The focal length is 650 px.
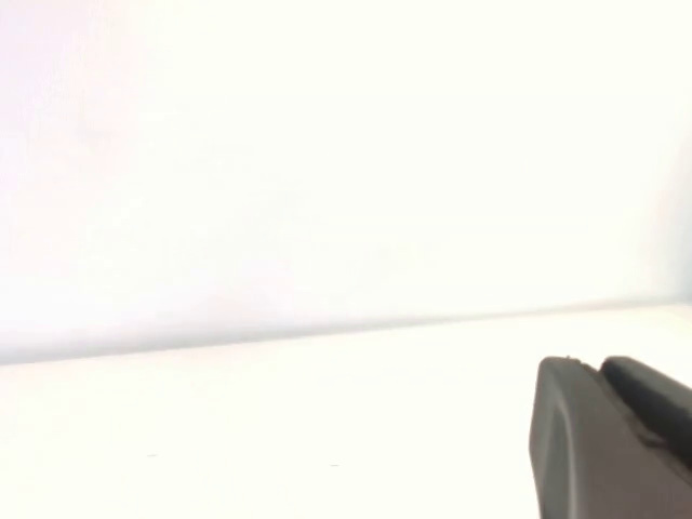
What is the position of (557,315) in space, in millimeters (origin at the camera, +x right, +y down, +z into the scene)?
(260, 57, 791)

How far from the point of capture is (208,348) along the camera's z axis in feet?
2.300

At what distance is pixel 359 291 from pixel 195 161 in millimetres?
229

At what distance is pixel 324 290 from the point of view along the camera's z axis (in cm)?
71.7

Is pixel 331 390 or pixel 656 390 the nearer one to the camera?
pixel 656 390

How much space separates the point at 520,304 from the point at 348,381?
273 mm

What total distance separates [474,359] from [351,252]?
0.171 meters

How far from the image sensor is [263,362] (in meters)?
0.668

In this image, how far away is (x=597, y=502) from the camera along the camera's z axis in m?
0.069

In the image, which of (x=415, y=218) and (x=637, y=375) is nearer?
(x=637, y=375)

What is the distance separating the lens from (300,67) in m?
0.619

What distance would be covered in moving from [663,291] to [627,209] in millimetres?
138

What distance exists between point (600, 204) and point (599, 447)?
29.15 inches

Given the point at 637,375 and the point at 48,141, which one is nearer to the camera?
the point at 637,375

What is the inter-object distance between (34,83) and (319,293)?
1.114ft

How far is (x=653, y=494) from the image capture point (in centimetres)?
7.0

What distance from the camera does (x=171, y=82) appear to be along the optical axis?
23.53 inches

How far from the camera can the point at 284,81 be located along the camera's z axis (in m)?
0.620

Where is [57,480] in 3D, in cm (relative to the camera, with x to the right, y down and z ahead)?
(-21.0, 15.8, 48.8)

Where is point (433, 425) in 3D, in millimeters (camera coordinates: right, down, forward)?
(77, 133, 553)

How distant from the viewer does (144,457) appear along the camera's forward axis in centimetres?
51.3
